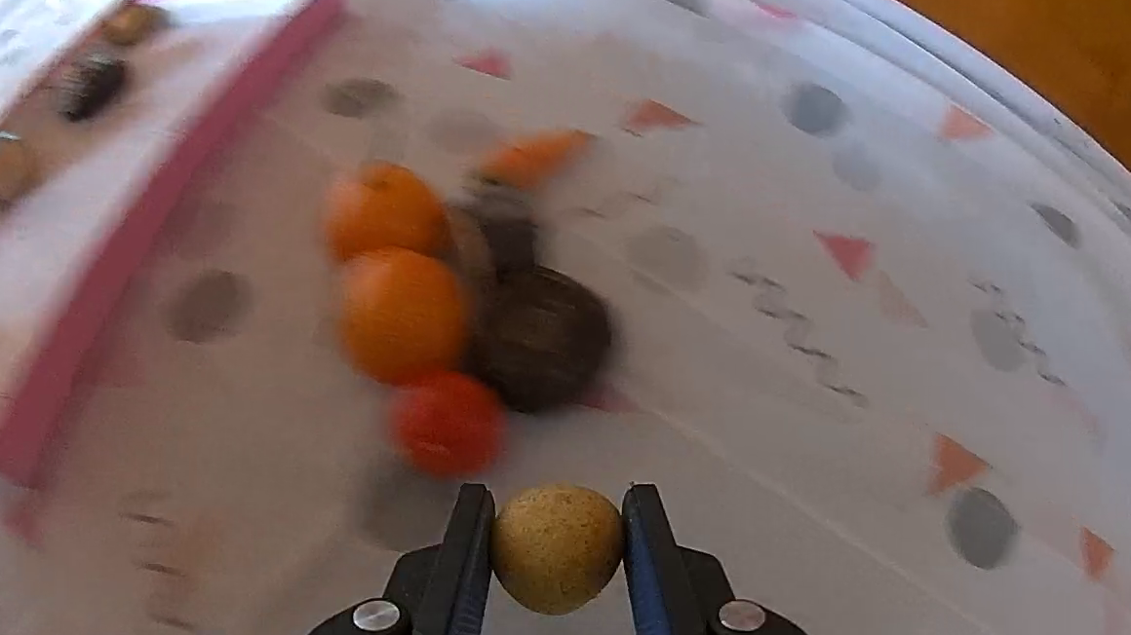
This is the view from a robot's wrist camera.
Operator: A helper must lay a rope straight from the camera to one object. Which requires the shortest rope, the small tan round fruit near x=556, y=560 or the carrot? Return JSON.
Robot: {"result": "the small tan round fruit"}
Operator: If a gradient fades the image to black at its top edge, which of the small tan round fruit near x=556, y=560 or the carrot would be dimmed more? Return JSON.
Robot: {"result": "the carrot"}
